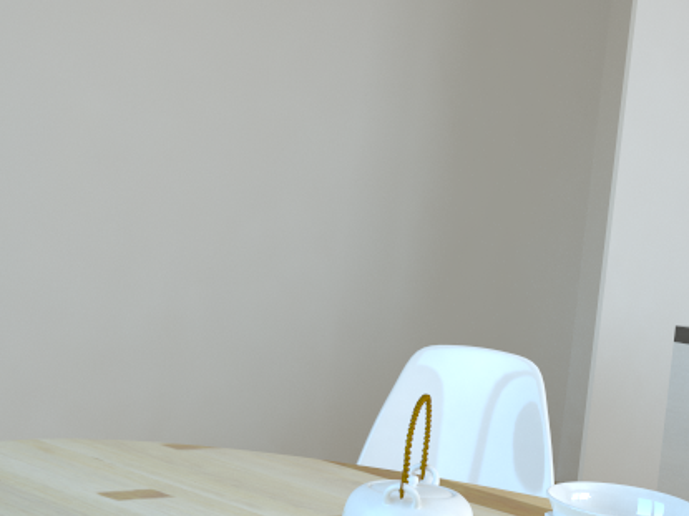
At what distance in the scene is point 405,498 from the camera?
1585 mm

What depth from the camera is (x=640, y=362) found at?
193 inches

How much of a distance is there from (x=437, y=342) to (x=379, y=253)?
1.74ft

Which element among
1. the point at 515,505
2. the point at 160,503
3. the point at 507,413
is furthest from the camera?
the point at 507,413

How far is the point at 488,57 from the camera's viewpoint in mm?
6239

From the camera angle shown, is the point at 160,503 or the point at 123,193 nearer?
the point at 160,503

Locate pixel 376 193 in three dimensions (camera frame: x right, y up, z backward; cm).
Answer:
(13, 26, -588)

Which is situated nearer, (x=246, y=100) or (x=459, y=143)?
(x=246, y=100)

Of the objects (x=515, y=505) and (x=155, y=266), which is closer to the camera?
(x=515, y=505)

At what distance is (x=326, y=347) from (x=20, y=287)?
1345 millimetres

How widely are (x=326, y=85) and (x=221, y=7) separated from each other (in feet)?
1.85

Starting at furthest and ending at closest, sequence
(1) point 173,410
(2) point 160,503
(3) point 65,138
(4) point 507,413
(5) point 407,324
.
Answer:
(5) point 407,324, (1) point 173,410, (3) point 65,138, (4) point 507,413, (2) point 160,503

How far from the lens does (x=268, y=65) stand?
5.45 metres

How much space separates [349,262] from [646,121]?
4.89ft

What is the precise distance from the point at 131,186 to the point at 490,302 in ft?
6.28

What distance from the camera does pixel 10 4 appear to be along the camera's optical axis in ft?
15.6

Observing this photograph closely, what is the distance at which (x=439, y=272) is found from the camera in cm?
617

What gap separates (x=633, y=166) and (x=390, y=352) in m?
1.61

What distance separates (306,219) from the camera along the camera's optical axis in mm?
5652

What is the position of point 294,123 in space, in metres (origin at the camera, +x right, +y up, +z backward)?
(-0.18, 0.51, -5.56)

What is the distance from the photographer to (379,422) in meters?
2.84

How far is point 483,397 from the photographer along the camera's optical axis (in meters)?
2.83

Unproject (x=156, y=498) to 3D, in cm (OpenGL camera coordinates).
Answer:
(-24, -32, -199)
